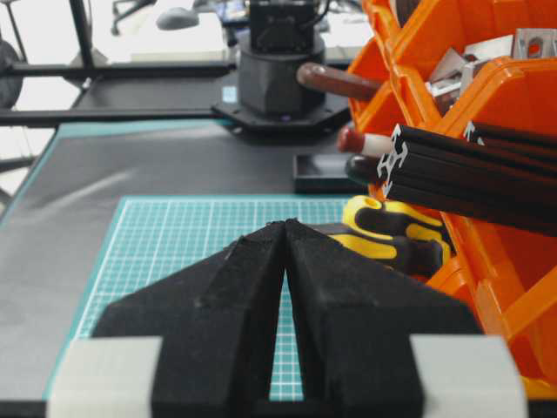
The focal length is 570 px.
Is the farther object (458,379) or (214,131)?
(214,131)

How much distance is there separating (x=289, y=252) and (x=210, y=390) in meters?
0.074

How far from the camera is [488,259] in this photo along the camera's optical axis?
0.186 m

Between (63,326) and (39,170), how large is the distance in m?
0.250

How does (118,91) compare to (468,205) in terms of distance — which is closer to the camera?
(468,205)

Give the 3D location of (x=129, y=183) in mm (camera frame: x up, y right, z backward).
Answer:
(37, -159, -616)

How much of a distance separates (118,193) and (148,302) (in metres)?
0.539

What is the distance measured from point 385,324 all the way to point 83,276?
463mm

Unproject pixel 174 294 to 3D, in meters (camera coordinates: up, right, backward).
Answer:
(-0.012, -0.016, -0.088)

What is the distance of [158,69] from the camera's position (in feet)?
2.768

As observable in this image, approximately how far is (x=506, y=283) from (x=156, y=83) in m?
0.724

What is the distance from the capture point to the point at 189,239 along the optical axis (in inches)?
21.04

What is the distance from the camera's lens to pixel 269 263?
0.369ft

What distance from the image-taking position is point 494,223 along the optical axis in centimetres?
19.3

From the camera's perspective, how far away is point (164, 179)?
0.620 m

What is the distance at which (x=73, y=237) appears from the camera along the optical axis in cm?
54.9

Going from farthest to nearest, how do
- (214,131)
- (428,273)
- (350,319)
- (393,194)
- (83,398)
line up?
(214,131) → (428,273) → (393,194) → (350,319) → (83,398)

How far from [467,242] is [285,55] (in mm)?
501

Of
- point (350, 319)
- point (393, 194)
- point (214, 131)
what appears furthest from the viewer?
point (214, 131)

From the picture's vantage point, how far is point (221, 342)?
0.077 m

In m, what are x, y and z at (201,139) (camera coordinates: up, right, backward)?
(0.094, -0.089, -0.684)

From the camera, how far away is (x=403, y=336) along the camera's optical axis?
8.0 centimetres

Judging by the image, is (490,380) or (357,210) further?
(357,210)
